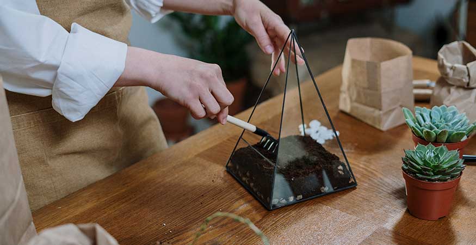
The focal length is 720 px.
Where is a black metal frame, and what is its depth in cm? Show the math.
Position in the image: (230, 172)
Endpoints: (283, 206), (294, 31)
Size in pixels = √((294 − 283)² + (206 − 31)²) = 175 px
Actual size ≈ 24.4 cm
Distance from the camera = focal length × actual size / size in pixels = 720 × 24.4 / 175 = 100.4 cm
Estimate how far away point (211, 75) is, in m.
0.975
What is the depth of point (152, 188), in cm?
104.0
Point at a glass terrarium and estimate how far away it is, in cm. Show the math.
Position in the image: (295, 148)
Endpoints: (288, 203), (293, 30)
Size in pixels = √((293 − 288)² + (203 − 30)²) = 173 px
Actual size ≈ 24.5 cm
Distance from the camera = focal length × actual size / size in pixels = 720 × 24.5 / 173 = 102.0 cm
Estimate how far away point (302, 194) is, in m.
0.988
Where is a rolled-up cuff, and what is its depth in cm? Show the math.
Position in the image: (86, 72)
Endpoints: (65, 116), (103, 36)
Size in pixels = √((103 − 65)² + (116 − 36)²) = 89 px
Actual size ≈ 11.7 cm
Distance from the camera = focal length × actual size / size in pixels = 720 × 11.7 / 89 = 94.7 cm
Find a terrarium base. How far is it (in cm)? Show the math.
Position in the image: (290, 171)
Endpoints: (227, 168), (351, 173)
Size in pixels = √((351 − 227)² + (173 − 168)²) = 124 px
Actual size ≈ 17.3 cm
Distance from the camera = focal length × actual size / size in pixels = 720 × 17.3 / 124 = 100.5 cm
